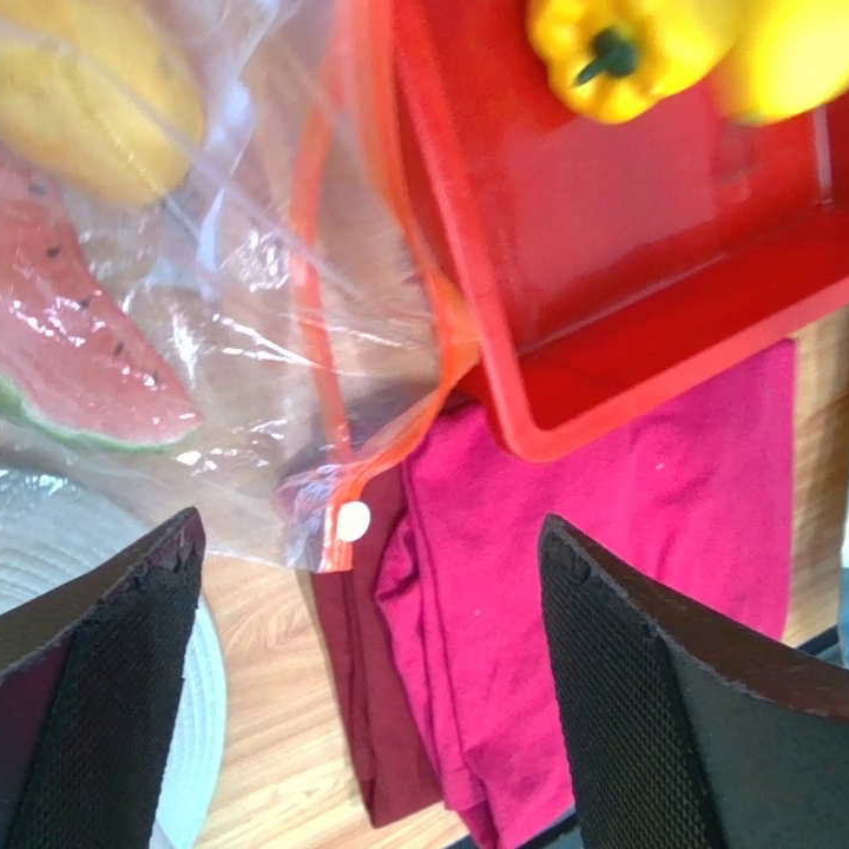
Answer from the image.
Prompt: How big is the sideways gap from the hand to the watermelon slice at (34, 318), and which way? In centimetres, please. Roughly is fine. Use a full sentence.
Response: Measured left/right from the fingertips, the watermelon slice at (34, 318) sits 11 centimetres to the left.

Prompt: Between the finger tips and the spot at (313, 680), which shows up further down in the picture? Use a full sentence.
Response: The spot at (313, 680) is further down in the picture.

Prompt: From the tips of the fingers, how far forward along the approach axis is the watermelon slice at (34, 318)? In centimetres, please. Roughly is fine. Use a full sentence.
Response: The along-axis distance from the fingertips to the watermelon slice at (34, 318) works out to 10 centimetres.

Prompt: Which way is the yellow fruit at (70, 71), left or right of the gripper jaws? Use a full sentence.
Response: In the photo, the yellow fruit at (70, 71) is found to the left of the gripper.

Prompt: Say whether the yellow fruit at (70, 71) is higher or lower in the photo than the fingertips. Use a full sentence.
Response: In the photo, the yellow fruit at (70, 71) appears higher than the fingertips.

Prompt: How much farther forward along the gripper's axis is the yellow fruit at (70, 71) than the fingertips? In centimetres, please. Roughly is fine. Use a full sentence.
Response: The approach-axis offset between the TCP and the yellow fruit at (70, 71) is 14 centimetres.

